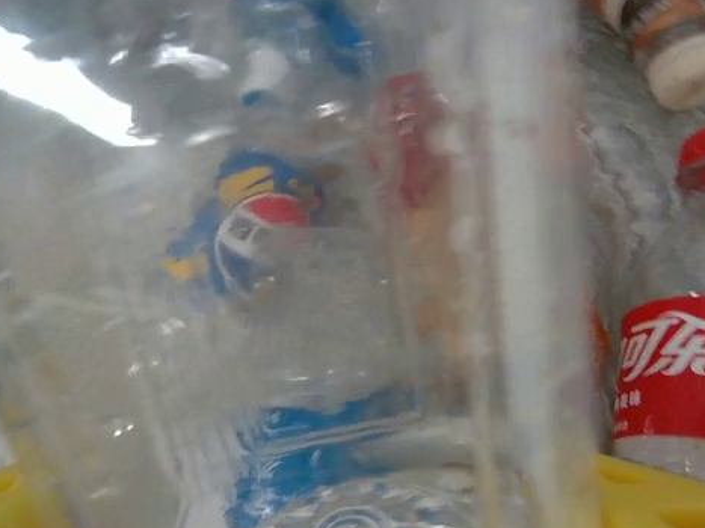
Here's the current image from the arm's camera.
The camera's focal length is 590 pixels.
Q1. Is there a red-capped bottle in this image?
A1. Yes

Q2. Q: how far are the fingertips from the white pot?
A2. Not in view

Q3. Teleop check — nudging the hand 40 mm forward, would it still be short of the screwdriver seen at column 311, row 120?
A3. Not in the image

